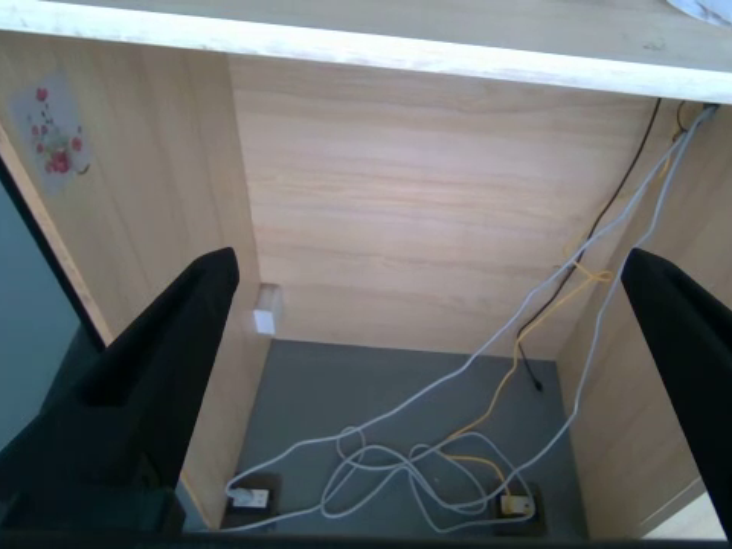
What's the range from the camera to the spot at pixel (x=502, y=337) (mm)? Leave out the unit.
1244
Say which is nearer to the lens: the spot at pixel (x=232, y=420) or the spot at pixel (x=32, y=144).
spot at pixel (x=32, y=144)
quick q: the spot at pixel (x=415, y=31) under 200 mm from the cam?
nope
